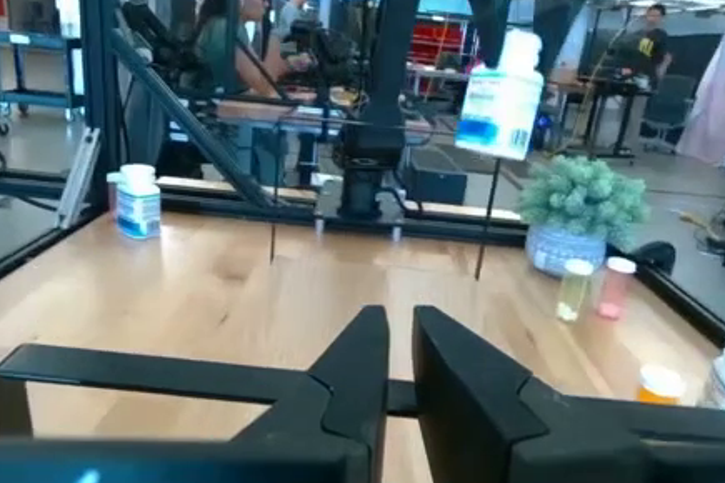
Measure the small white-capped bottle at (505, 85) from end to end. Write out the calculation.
True span: about 8.7 cm
Edge pixels: (489, 153), (519, 30)
Span in pixels = sqrt((519 - 489)^2 + (153 - 30)^2) = 127 px
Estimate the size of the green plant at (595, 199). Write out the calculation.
True span: about 14.1 cm
Edge pixels: (527, 183), (649, 212)
Span in pixels = sqrt((649 - 527)^2 + (212 - 183)^2) = 125 px
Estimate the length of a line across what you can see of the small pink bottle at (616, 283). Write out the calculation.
True span: about 6.7 cm
Edge pixels: (610, 319), (622, 258)
Span in pixels = sqrt((622 - 610)^2 + (319 - 258)^2) = 62 px
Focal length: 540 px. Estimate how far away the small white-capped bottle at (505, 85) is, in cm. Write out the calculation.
Depth = focal length * true span / span in pixels = 540 * 8.7 / 127 = 37.0 cm
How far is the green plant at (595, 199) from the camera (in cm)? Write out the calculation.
Depth = focal length * true span / span in pixels = 540 * 14.1 / 125 = 60.9 cm
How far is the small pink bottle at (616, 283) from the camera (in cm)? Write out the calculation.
Depth = focal length * true span / span in pixels = 540 * 6.7 / 62 = 58.4 cm
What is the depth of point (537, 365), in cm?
46.9
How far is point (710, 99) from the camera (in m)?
4.215
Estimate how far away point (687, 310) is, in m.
0.591
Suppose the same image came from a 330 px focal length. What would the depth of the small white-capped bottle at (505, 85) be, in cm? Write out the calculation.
Depth = focal length * true span / span in pixels = 330 * 8.7 / 127 = 22.6 cm
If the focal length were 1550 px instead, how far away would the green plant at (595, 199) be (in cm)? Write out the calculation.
Depth = focal length * true span / span in pixels = 1550 * 14.1 / 125 = 174.8 cm
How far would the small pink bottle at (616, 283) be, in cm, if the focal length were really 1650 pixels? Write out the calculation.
Depth = focal length * true span / span in pixels = 1650 * 6.7 / 62 = 178.3 cm
